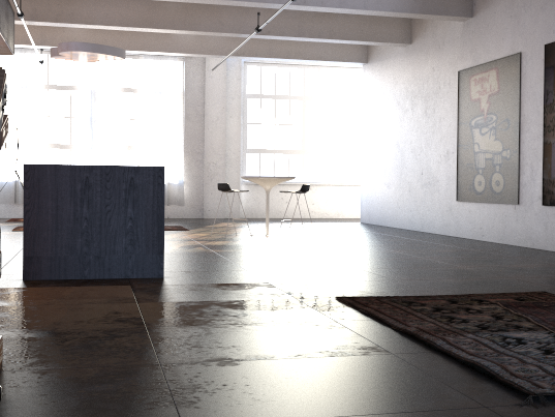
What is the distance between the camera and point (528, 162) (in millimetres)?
12180

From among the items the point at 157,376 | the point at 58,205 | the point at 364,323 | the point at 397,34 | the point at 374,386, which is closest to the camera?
the point at 374,386

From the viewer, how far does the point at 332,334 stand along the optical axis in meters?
5.00

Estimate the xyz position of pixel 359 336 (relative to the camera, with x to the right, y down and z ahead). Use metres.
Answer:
(0.44, 0.69, 4.93)

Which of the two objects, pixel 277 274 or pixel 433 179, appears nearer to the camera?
pixel 277 274

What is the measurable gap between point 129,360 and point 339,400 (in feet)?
4.05

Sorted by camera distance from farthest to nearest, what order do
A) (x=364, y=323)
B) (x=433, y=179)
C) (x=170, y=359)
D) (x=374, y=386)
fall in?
1. (x=433, y=179)
2. (x=364, y=323)
3. (x=170, y=359)
4. (x=374, y=386)

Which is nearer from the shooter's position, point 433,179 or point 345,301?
point 345,301

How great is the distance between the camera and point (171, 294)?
22.5 ft

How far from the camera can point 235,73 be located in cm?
2193

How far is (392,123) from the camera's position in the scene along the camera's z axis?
710 inches

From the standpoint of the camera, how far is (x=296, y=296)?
672cm

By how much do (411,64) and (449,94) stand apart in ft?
6.65

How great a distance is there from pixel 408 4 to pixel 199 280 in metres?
7.61

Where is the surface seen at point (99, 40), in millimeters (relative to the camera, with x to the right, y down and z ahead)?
(-3512, -3334, 18648)

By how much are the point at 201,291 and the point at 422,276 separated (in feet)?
7.17

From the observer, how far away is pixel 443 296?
6647 mm

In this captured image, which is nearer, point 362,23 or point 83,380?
point 83,380

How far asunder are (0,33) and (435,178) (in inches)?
290

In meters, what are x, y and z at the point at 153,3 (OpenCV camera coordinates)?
(-2.12, -3.52, 16.00)

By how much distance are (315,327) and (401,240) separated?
851 centimetres

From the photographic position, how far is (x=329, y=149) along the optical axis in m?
22.7

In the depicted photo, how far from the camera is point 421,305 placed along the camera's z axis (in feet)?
19.9
